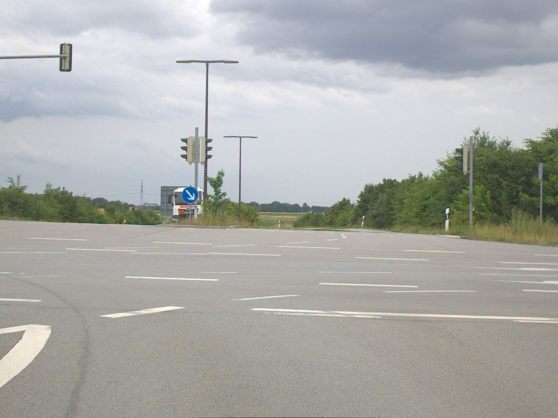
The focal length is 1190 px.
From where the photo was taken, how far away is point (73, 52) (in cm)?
4425

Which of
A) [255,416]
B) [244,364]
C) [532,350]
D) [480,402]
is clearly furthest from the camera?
[532,350]

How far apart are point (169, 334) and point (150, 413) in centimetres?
398

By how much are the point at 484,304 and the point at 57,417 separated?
895 centimetres

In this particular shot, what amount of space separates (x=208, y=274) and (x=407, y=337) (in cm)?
732

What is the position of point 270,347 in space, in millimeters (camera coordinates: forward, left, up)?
(11264, 84, -1295)

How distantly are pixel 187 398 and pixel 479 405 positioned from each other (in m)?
2.08

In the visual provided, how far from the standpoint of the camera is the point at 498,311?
14.7m

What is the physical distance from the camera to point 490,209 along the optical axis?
158 ft

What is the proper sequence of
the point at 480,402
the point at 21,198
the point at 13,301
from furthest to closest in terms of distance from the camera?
the point at 21,198 → the point at 13,301 → the point at 480,402

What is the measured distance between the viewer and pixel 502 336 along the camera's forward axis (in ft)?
40.9

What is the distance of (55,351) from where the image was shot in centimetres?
1045

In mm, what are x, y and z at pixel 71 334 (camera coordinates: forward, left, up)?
(11544, 2007, -1202)

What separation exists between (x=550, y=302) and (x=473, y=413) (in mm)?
8355

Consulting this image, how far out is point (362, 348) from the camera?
11.3 metres

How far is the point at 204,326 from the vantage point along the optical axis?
12.7 meters

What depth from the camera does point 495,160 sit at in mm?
49484

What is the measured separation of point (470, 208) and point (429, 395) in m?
40.9

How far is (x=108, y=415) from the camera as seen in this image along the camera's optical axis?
7.82 meters

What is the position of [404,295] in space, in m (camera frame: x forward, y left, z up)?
(16.67, -1.76, -1.20)

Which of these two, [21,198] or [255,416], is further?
[21,198]

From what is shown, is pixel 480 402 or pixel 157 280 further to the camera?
pixel 157 280

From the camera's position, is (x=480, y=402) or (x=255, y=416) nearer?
(x=255, y=416)
